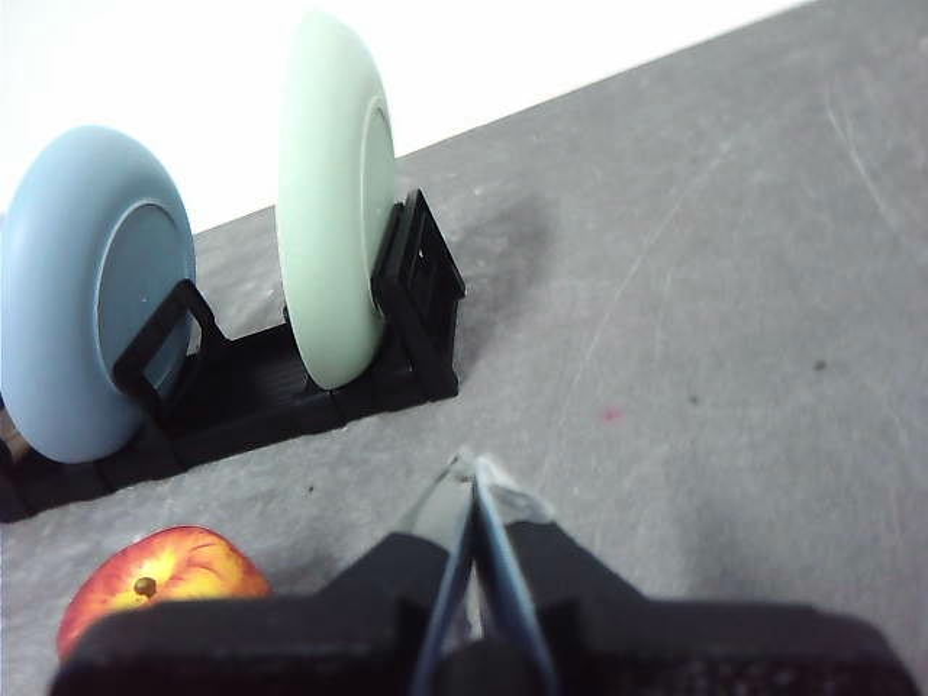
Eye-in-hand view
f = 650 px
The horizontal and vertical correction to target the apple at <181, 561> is 4.2 inches left and 3.5 inches down.
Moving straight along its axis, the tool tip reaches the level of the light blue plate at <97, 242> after 8.7 inches.
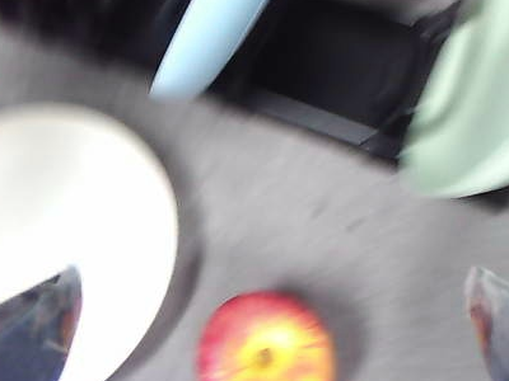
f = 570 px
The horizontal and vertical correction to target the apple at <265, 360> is 0.2 inches left and 4.5 inches down.
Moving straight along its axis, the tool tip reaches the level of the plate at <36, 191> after 9.6 inches.
